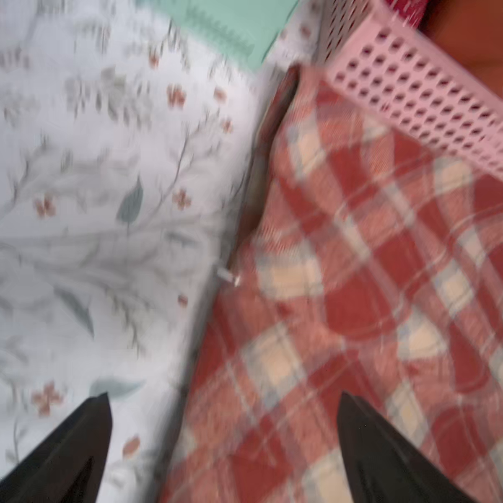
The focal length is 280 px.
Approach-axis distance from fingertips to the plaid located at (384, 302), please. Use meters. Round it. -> 0.13 meters forward.
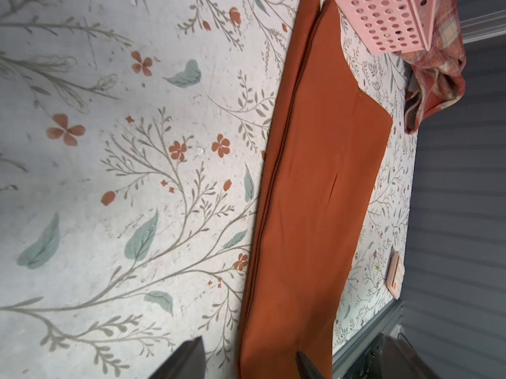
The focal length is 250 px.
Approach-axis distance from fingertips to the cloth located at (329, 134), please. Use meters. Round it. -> 0.25 meters forward.
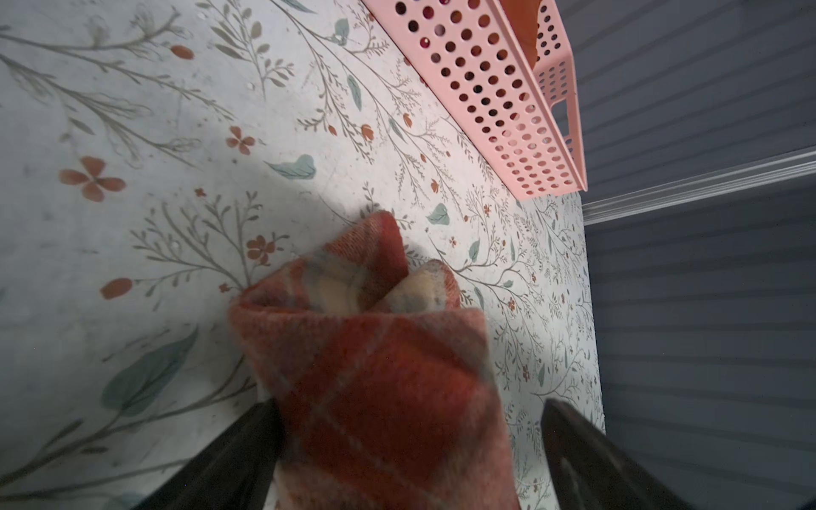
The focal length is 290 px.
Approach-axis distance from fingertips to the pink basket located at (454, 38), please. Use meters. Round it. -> 0.21 meters forward.
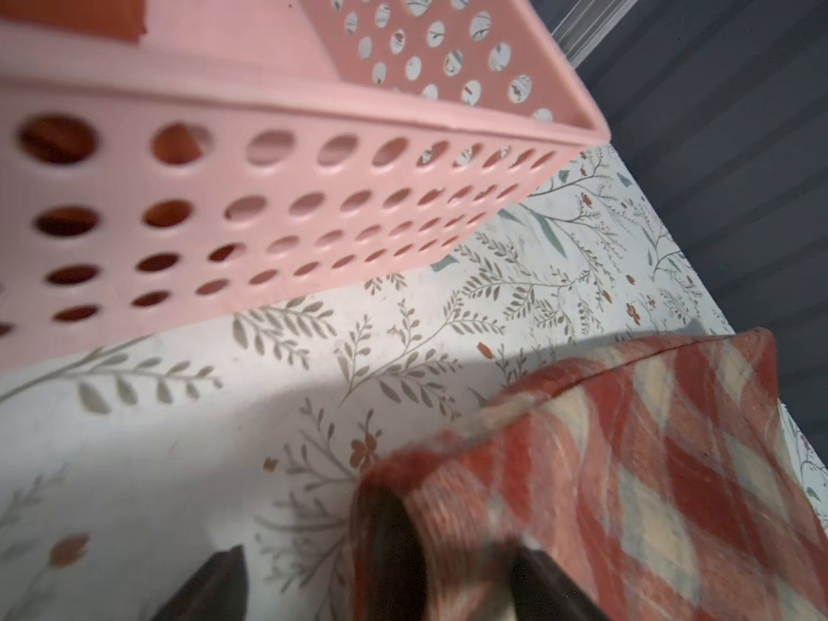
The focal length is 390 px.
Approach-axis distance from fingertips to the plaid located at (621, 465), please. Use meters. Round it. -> 0.08 meters forward.
